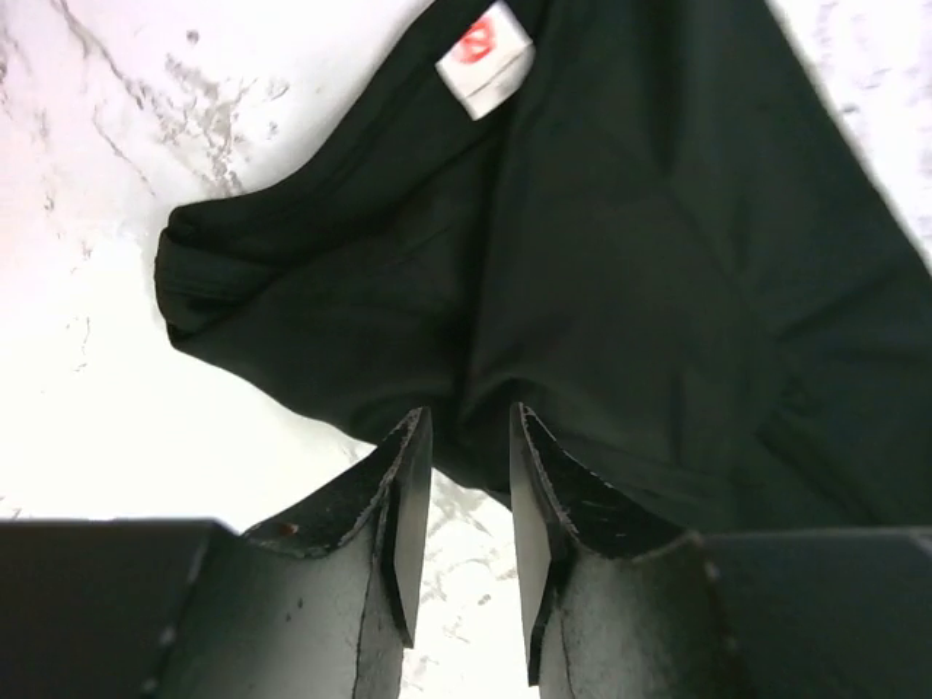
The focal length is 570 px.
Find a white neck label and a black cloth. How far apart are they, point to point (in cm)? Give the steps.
White neck label: at (487, 66), depth ≈ 19.4 cm
Black cloth: at (656, 254), depth ≈ 22.7 cm
Offset in the image plane ≈ 9.0 cm
Depth offset = 22.7 - 19.4 = 3.3 cm
Straight-line distance = sqrt(offset in the image plane^2 + depth offset^2) = sqrt(9.0^2 + 3.3^2) = 9.6 cm
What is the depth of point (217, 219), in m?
0.173
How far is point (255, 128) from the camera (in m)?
0.173
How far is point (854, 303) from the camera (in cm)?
28.0
